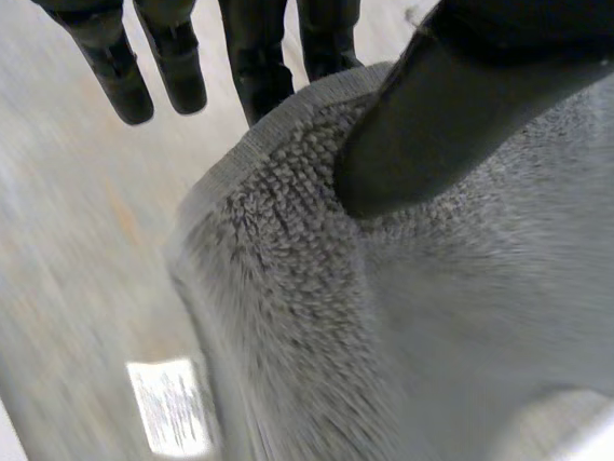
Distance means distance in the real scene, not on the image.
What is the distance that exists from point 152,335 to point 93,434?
134mm

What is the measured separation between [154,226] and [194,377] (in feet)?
0.684

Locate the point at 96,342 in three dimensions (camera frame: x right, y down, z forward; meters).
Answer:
(-0.269, 0.144, 0.543)

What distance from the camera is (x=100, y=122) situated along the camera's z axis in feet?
1.991

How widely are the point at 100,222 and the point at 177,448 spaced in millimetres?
310

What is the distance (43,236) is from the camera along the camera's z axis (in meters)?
0.565

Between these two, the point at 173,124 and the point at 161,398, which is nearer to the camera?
the point at 161,398

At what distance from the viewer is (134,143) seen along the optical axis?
60.7 centimetres

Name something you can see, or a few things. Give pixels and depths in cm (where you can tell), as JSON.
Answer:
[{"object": "towel", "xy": [453, 315]}, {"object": "white label", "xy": [172, 407], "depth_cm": 53.4}]

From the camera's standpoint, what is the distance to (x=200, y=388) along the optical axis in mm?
543

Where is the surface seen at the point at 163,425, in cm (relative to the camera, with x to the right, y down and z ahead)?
(-17.9, 24.4, 52.8)

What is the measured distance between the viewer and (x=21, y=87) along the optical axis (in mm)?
599

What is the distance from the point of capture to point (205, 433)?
53.2 cm

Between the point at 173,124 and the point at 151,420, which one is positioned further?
the point at 173,124

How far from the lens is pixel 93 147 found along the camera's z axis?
1.962 ft

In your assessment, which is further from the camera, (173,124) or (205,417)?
(173,124)

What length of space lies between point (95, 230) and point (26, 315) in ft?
0.442

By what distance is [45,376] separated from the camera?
1.737 feet
